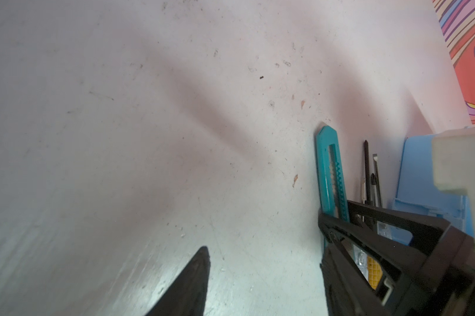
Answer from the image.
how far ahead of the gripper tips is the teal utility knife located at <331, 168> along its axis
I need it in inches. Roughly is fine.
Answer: 4 inches.
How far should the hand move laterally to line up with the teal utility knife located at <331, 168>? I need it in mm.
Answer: Right by 66 millimetres.
